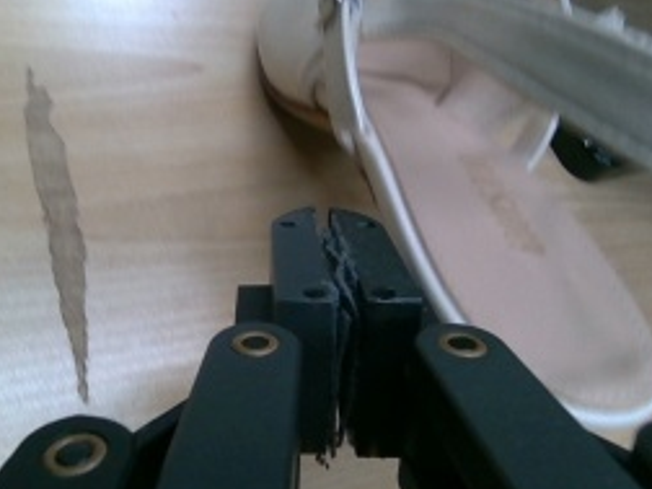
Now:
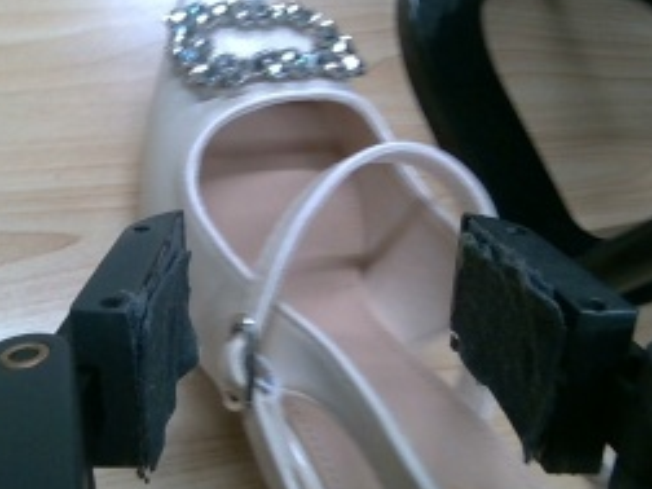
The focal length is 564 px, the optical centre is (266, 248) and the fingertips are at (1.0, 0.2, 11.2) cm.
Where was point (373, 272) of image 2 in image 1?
[448, 99]
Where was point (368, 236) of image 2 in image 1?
[451, 73]
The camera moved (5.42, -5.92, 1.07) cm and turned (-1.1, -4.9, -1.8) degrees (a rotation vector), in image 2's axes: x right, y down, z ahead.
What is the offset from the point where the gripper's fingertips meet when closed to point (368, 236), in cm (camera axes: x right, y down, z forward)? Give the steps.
Same point in image 1: (451, 73)
Lens distortion: small
With the camera's turn undone = (451, 73) rotated by (1.1, 4.9, 1.8) degrees = (513, 62)
Parallax in y = 62 − 236 = -174 px
Pixels from centre = 62 − 248 = -186 px
Depth = (focal length × move down − pixels from centre × move ahead) ÷ parallax = (564 × (-5.92) − (-186) × 1.07) ÷ (-174) = (-3338.88 − (-199.02)) ÷ (-174) = -3139.86 ÷ (-174) = 18.0 cm
Right of the camera = (x − centre x) × depth ÷ focal length = (368 − 266) × 18.0 ÷ 564 = 3.3 cm
Down from the camera = (y − centre y) × depth ÷ focal length = (236 − 248) × 18.0 ÷ 564 = -0.4 cm
Offset = (right, down, depth) − fingertips = (3.3, -0.4, 18.0) − (1.0, 0.2, 11.2) = (2.3, -0.6, 6.8) cm
Between the fingers? no
